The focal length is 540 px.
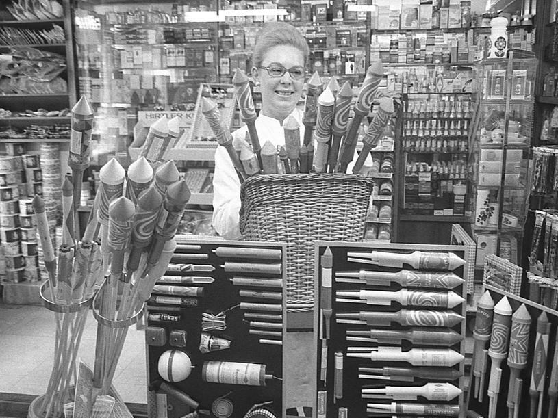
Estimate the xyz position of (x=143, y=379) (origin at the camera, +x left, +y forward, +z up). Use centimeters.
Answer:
(80, 325, -100)

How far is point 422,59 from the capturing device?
470 centimetres

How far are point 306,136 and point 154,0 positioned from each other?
3.98 m

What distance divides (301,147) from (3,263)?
14.9 feet

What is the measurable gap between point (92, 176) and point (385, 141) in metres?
2.70

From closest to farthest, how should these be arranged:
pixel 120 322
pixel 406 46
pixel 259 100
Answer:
pixel 120 322
pixel 259 100
pixel 406 46

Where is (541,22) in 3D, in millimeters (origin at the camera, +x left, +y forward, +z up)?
(-2111, 4212, 1501)

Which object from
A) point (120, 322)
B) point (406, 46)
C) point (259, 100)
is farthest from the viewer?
point (406, 46)

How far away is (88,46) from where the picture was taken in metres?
4.90

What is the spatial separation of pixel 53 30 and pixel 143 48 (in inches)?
30.4

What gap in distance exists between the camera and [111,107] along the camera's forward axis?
506cm

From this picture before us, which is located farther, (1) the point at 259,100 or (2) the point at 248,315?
(1) the point at 259,100

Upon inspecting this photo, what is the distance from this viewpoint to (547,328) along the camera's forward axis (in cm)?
103

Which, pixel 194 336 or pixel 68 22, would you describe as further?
pixel 68 22

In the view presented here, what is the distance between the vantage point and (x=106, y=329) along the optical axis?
1.10 meters

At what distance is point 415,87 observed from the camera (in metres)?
4.75

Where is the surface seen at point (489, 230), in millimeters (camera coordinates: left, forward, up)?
(-1590, 4040, -158)

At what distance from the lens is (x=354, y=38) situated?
15.0 ft

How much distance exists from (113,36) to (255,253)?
4365mm

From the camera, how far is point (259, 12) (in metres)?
4.59

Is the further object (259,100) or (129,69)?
(129,69)

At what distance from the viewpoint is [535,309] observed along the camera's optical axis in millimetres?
1068

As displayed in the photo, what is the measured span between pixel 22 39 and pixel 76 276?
4.54 meters
